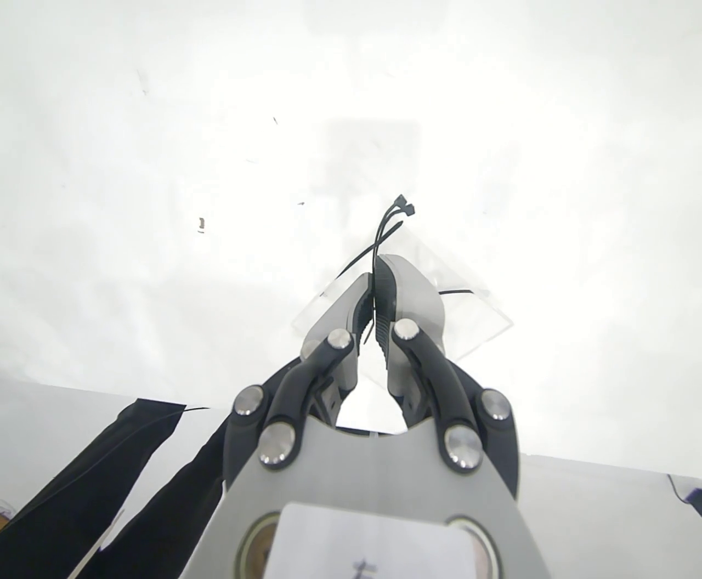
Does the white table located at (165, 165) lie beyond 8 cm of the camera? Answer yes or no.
Yes

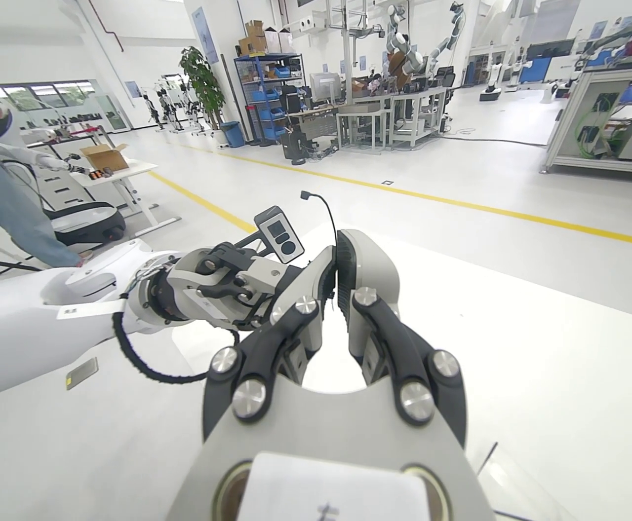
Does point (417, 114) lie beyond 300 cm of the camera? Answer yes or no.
Yes

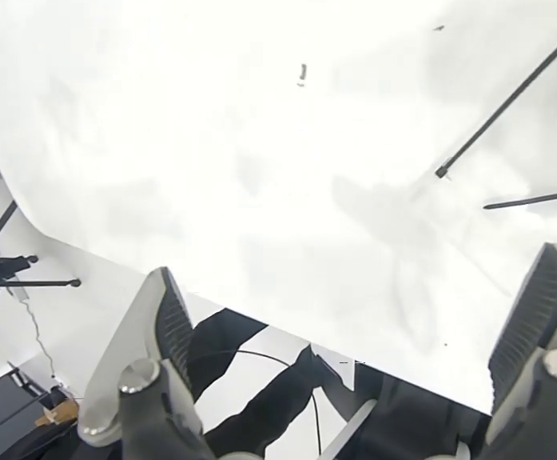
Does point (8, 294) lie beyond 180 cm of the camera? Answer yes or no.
Yes

